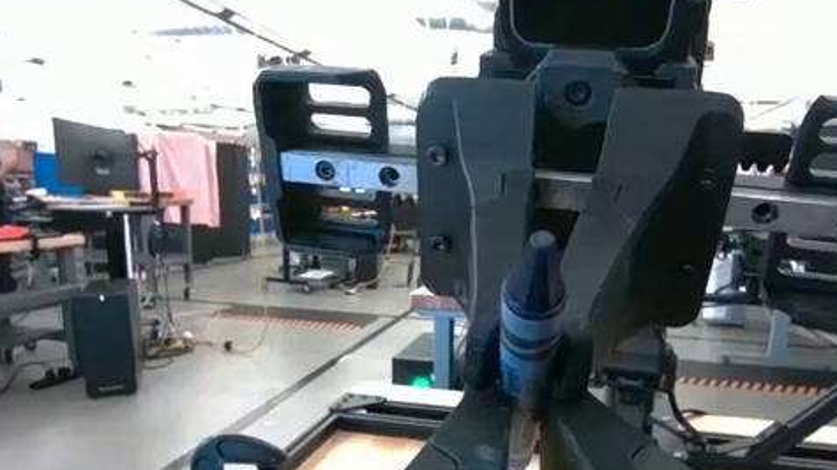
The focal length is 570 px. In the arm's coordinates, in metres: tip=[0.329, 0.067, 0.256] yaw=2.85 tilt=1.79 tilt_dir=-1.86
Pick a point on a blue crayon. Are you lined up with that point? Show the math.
Blue crayon: pixel (532, 297)
Where the gripper would land if lowered vertically: (520, 403)
Gap right in the image ≈ -0.001 m
Gap up in the image ≈ -0.027 m, after correcting for the viewing angle (in raw pixels, the point is above the landing spot)
Image right, in the arm's axes = (cos(yaw), sin(yaw)) = (cos(2.85), sin(2.85)) = (-0.958, 0.287)
Image up, in the arm's axes = (-sin(yaw), cos(yaw)) = (-0.287, -0.958)
Move = gap right × image right + gap up × image up = -0.001 × (-0.958, 0.287) + (-0.027) × (-0.287, -0.958) = (0.009, 0.026) m
Target = tip + move = (0.329, 0.067) + (0.009, 0.026) = (0.338, 0.093) m
Length of the move = √(0.009² + 0.026²) = 0.028 m
Lined up (within 0.02 m)? 0.028 ≥ 0.02, so no
